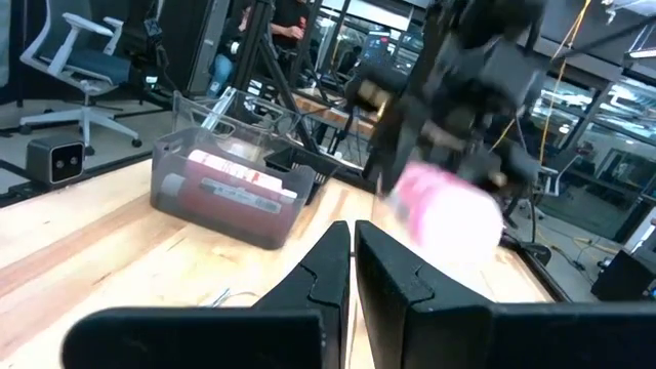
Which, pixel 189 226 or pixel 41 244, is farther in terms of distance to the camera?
pixel 189 226

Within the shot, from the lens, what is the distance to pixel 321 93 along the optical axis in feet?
6.697

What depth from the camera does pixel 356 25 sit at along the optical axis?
2.723m

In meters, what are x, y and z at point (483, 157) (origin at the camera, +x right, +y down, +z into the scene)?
(0.138, -0.024, 0.292)

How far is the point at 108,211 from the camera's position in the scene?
37.0cm

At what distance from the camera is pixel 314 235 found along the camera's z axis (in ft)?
1.613

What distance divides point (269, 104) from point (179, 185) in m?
0.389

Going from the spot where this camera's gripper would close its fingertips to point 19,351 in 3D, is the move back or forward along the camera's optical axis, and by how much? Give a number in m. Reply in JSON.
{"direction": "forward", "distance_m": 0.109}

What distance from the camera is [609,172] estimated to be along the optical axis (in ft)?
12.523

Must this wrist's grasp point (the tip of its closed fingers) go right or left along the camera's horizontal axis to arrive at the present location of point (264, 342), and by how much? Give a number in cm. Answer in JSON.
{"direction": "left", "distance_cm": 1.7}

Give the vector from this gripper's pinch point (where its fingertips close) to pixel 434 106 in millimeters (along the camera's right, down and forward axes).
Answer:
(84, -88, 183)

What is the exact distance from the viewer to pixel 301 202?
409 millimetres

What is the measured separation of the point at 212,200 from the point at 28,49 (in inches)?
84.84

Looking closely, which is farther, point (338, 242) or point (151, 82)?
point (151, 82)

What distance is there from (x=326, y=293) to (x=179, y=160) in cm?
37.7

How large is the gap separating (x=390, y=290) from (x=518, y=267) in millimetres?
721

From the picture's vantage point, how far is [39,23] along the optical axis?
178.0 centimetres

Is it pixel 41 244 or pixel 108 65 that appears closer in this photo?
pixel 41 244

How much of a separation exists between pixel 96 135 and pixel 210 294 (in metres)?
2.505

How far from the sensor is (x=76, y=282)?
0.277m

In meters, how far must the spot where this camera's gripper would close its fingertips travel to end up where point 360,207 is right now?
0.549

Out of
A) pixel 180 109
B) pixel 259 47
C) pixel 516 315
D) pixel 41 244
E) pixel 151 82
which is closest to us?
pixel 516 315

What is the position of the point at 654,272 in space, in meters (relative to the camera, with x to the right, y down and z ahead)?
(2.667, 0.711, 2.682)

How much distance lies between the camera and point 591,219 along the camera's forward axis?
13.130 feet

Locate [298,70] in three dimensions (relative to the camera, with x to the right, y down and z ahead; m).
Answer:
(-0.168, -0.690, 2.004)

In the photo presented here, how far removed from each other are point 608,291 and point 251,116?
3684mm

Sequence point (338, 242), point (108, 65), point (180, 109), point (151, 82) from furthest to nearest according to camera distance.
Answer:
point (108, 65) → point (151, 82) → point (180, 109) → point (338, 242)
